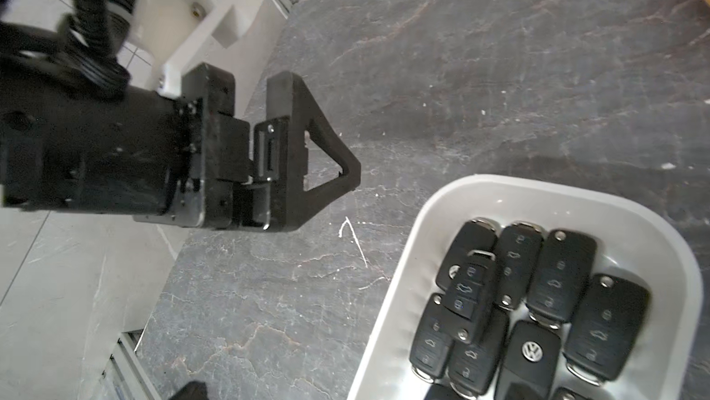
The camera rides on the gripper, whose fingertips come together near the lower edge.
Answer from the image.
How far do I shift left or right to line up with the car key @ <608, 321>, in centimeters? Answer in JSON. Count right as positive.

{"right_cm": 16.4}

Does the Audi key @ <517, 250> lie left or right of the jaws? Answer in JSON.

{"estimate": "right"}

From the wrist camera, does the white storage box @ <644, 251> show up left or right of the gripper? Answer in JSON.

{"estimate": "right"}

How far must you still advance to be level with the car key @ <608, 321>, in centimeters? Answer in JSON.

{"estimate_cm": 9.2}

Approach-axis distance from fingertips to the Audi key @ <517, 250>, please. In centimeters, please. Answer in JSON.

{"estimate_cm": 15.0}

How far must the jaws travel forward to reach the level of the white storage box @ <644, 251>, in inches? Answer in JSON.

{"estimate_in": 3.9}

